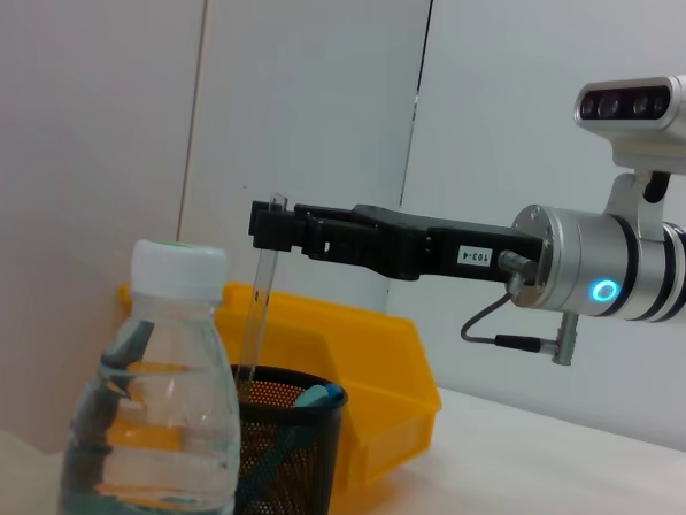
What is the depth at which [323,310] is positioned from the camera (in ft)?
1.925

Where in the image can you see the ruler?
(260, 298)

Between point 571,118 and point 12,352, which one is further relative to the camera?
point 571,118

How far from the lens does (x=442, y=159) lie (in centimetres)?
88.8

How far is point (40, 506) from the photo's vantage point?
0.341 m

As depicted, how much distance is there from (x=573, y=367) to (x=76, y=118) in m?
0.604

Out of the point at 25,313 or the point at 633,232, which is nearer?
the point at 633,232

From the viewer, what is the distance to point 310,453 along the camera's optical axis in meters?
0.338

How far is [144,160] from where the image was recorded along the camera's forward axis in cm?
52.7

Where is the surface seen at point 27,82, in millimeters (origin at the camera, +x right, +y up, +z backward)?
(-195, 108, -436)

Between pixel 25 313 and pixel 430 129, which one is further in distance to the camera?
pixel 430 129

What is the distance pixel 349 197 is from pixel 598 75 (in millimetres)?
312

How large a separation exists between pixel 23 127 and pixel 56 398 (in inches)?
7.42

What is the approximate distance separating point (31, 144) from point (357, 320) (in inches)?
10.72

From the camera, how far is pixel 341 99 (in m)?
0.751

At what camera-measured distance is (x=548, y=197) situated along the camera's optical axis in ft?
2.715

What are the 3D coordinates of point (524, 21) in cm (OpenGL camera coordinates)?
(21.5, 28.1, -84.0)

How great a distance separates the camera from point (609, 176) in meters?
0.796
